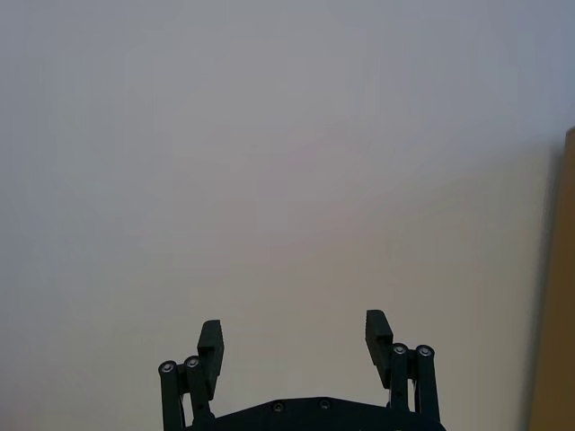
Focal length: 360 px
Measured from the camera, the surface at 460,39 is 44.2 centimeters away.
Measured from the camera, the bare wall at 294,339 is 45.3 centimeters away.
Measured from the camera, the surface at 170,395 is 12.3 centimeters away.
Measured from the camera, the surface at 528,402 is 49.6 centimeters away.
